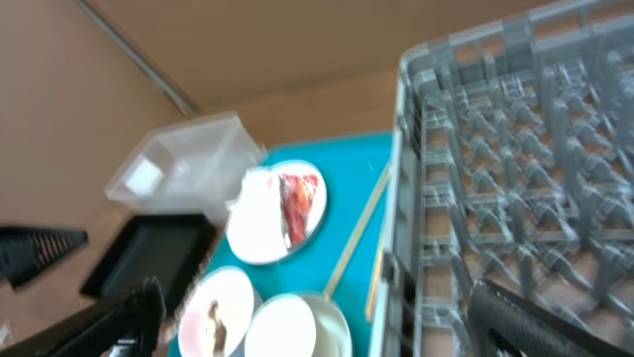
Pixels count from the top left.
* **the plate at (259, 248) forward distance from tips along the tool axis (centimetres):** 34.0
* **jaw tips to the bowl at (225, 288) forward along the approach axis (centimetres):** 27.9
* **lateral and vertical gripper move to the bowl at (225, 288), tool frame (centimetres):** 12.9 left; 26.4 down
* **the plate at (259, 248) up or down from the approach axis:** down
